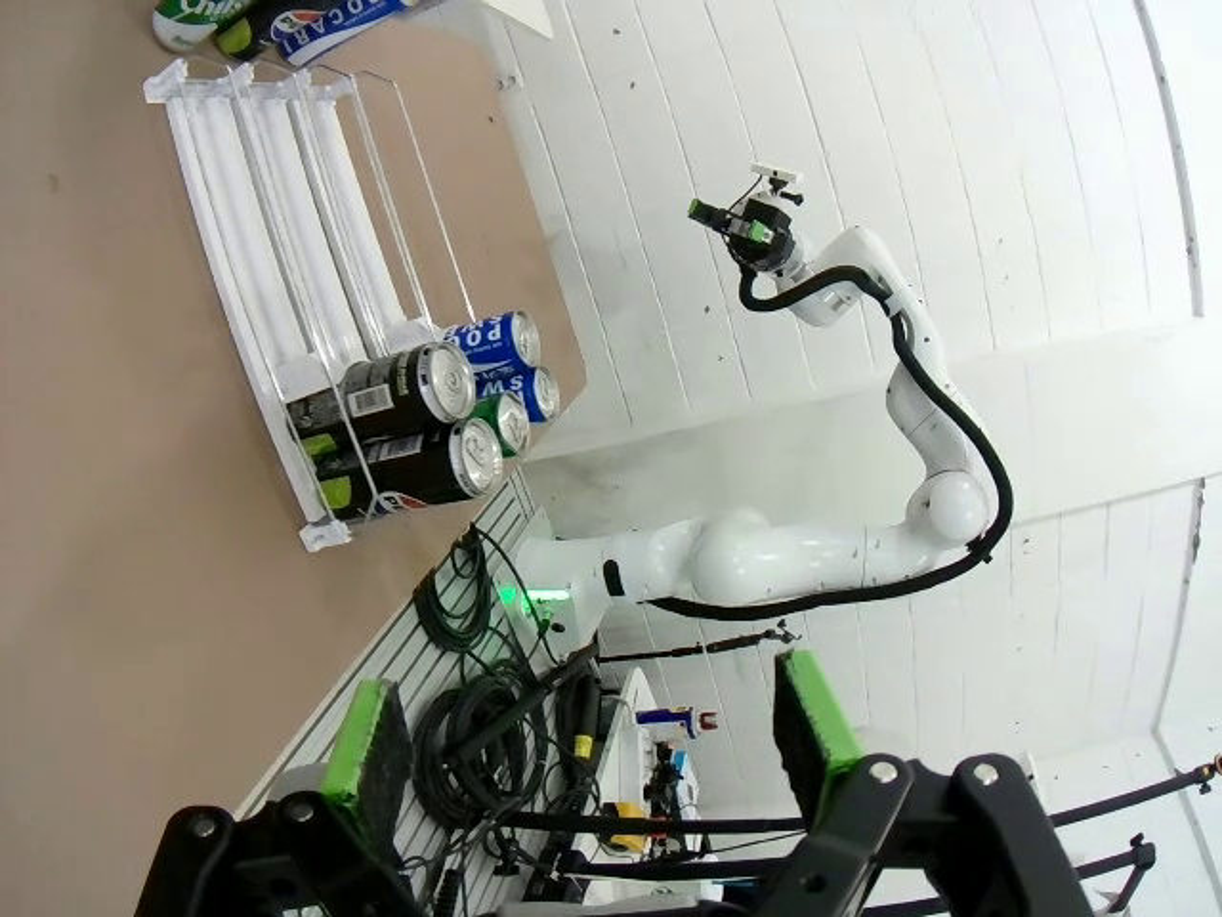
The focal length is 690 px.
Q: Estimate depth: the rack. Report lengths in centimetres.
A: 51.6 cm
Q: The can at pixel 451,463: how wide? Report lengths in centimetres.
A: 4.9 cm
Q: How far is the can at pixel 451,463 from me, looking through this camera? Report lengths in centimetres.
A: 44.6 cm
